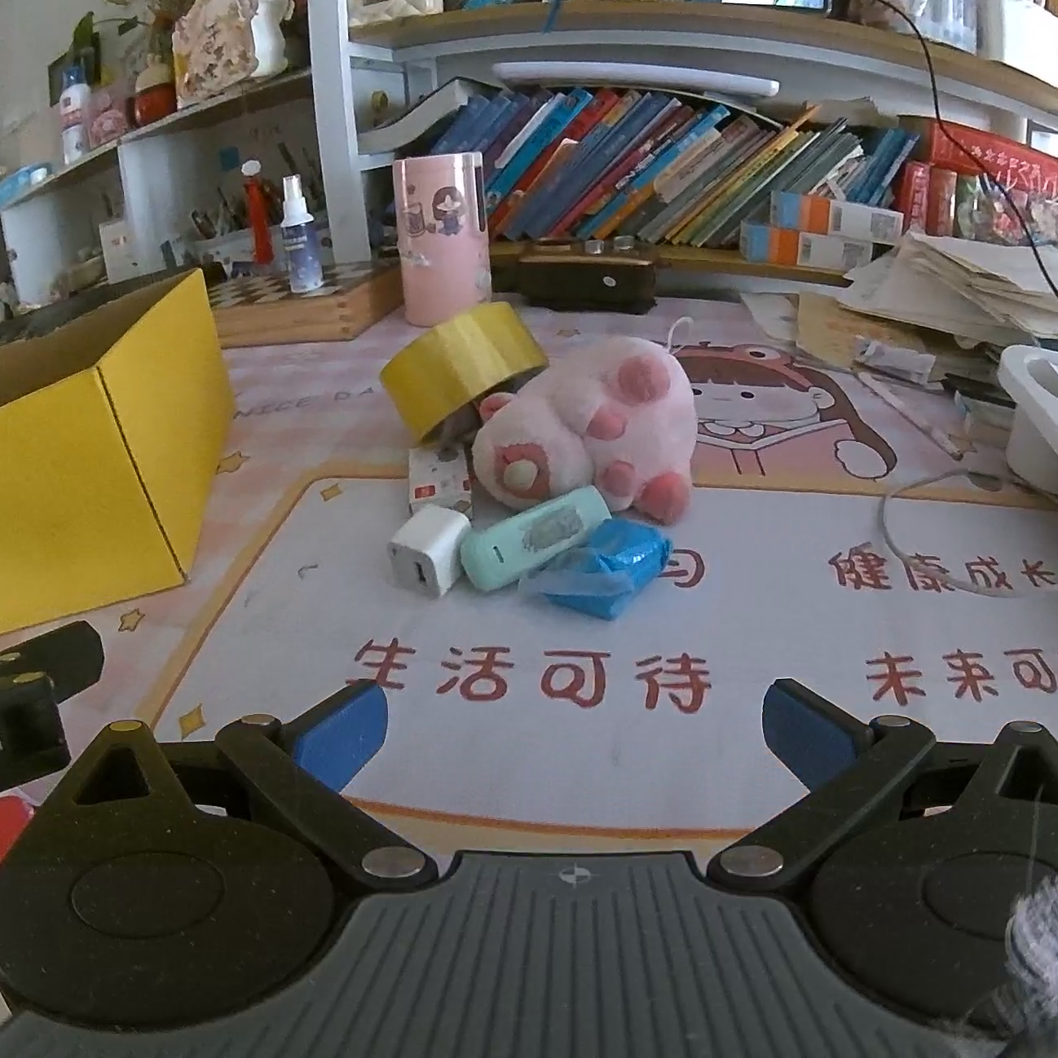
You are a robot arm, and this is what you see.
(1) Which horizontal direction in the frame leads the blue packet at 606,566 to the spray bottle at 298,240?
1) left
2) right
Solution: 1
(2) Direction check: does moving the pink plush pig at 594,423 to the white charger at 429,551 mean going left or right in the image?
1) left
2) right
Solution: 1
(3) Destination is the pink cylinder at 441,235. Moving the mint green case at 537,539 there: closer to the camera or farther from the camera?
1) farther
2) closer
Solution: 1
(4) Considering only the vertical axis of the image, is the white charger at 429,551 down or up from the spray bottle at 298,240?
1) down
2) up
Solution: 1
(5) Tell me whether the yellow tape roll at 464,370 needs to go down or up in the image to reach the blue packet at 606,566.
1) up
2) down
Solution: 2
(6) Vertical direction only, in the image: which way is the small white box at 439,480 from the pink cylinder at 441,235, up or down?
1) up
2) down
Solution: 2
